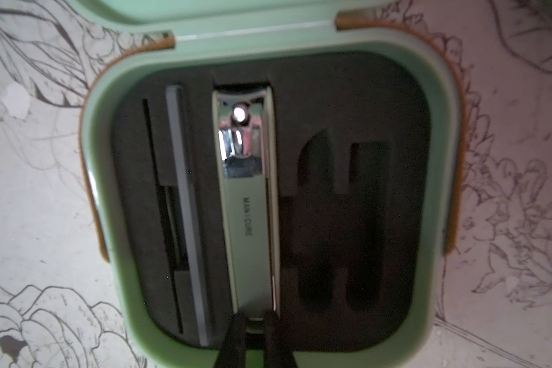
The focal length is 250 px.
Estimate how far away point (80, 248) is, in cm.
10.6
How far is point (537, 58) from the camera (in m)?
0.077
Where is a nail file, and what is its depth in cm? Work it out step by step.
Position in the image: (186, 215)
Endpoints: (172, 85), (206, 346)
Size in the image = sqrt((206 - 172)**2 + (346 - 85)**2) = 263 px
Real size ~ 9.1 cm
Depth = focal length * real size / size in the image = 250 * 9.1 / 263 = 8.7 cm
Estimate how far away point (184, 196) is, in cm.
8.2
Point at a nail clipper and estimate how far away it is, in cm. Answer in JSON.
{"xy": [246, 207], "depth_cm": 8.2}
